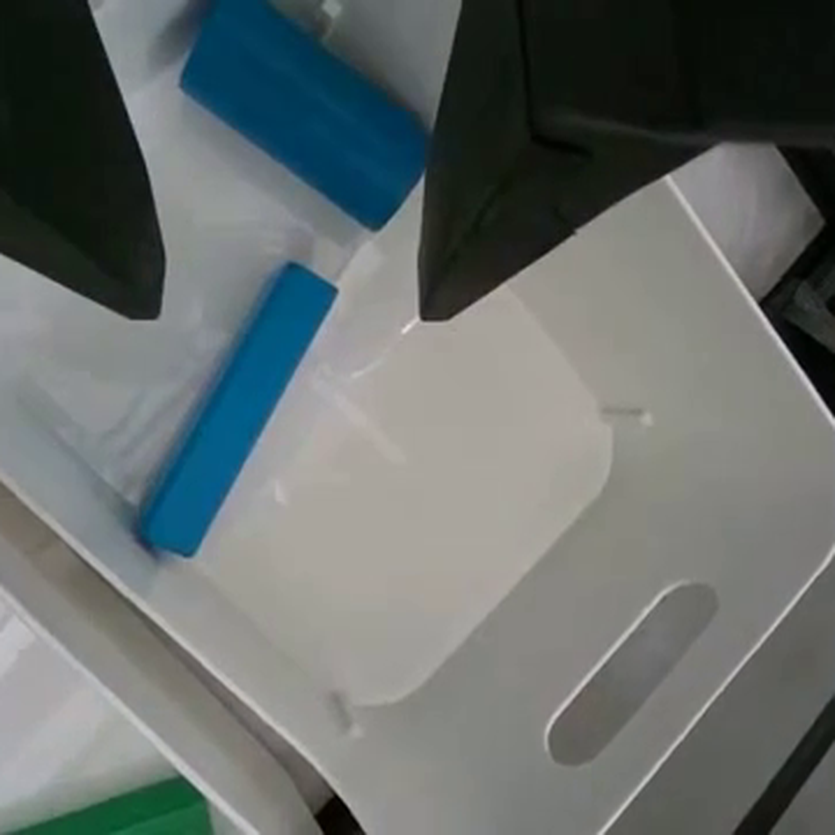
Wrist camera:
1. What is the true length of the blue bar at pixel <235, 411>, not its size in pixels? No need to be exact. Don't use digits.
Eight centimetres.
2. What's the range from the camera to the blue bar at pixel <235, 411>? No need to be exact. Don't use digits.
Nineteen centimetres.
